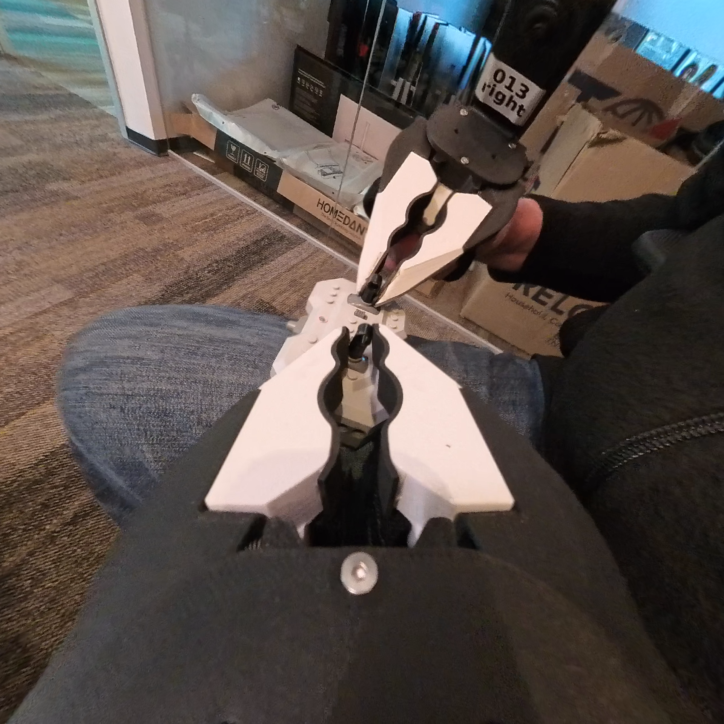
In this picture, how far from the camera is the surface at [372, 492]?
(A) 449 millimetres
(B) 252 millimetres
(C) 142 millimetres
C
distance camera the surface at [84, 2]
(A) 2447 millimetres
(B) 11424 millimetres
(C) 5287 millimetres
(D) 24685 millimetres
A
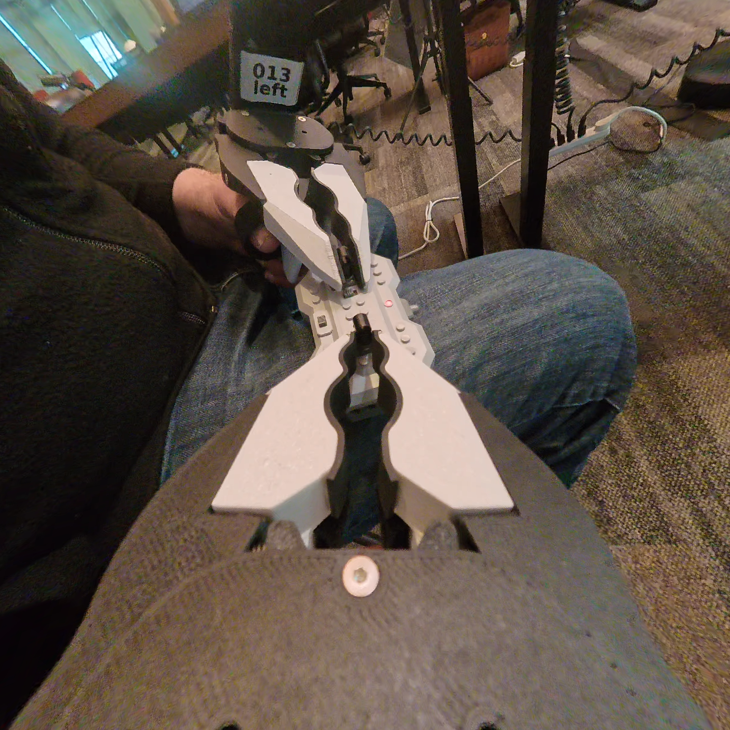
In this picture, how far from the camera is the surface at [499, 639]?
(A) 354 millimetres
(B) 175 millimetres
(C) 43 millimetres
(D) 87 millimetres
C
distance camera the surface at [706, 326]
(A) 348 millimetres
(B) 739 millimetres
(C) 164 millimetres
B
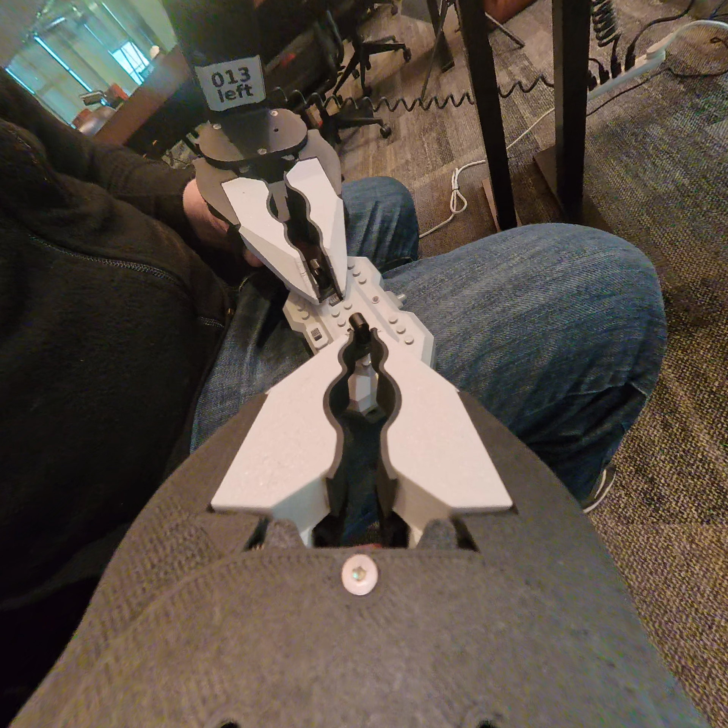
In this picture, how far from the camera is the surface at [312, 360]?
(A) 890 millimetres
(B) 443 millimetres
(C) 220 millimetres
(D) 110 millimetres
D
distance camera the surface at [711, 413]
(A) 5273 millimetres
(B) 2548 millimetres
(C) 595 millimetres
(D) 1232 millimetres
C
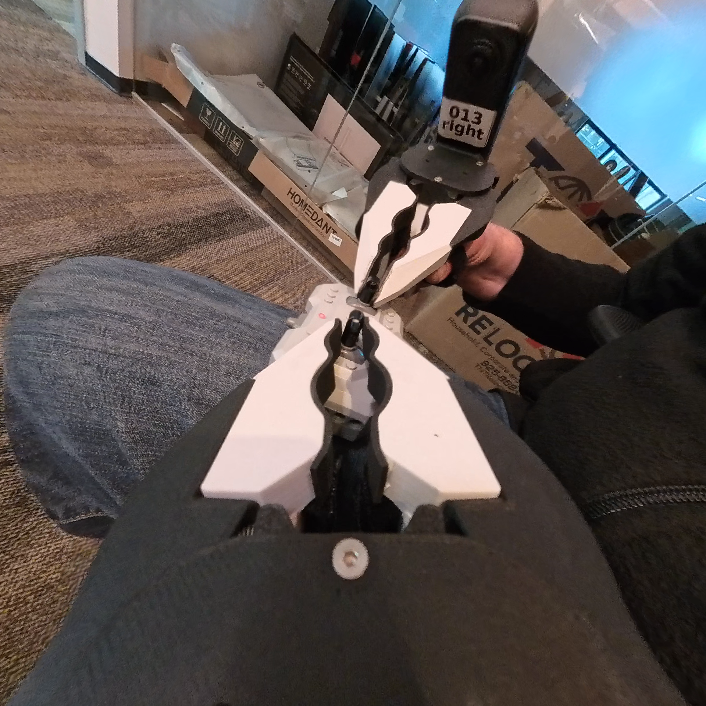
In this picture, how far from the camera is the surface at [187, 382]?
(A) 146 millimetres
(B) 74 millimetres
A
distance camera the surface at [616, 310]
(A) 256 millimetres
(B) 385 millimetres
A
